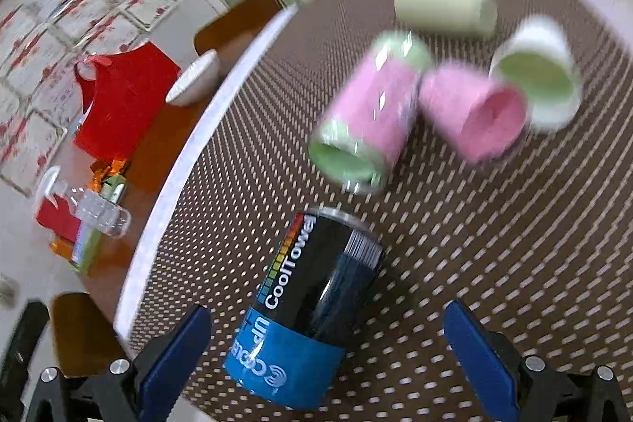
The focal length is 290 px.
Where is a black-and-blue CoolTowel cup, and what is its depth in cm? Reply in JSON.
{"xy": [290, 345], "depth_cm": 14.1}
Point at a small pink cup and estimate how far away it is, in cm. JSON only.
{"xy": [455, 85], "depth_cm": 16.5}
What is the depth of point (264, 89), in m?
0.418
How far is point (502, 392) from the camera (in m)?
0.062
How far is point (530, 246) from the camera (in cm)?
15.1
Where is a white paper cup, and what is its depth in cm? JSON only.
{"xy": [537, 62], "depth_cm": 13.9}
